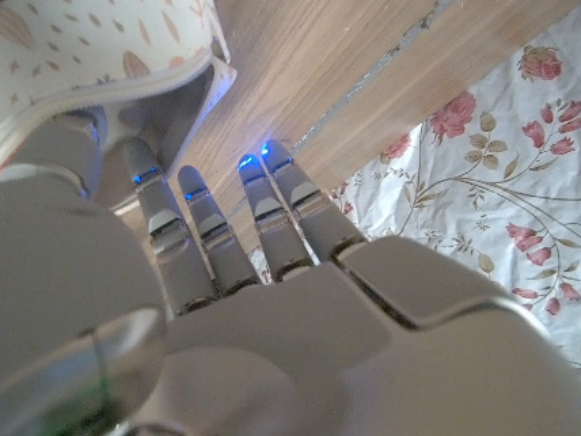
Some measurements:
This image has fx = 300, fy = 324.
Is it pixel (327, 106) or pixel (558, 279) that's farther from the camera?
pixel (558, 279)
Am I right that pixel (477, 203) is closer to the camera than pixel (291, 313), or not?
No
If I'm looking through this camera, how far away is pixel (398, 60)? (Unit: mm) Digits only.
291
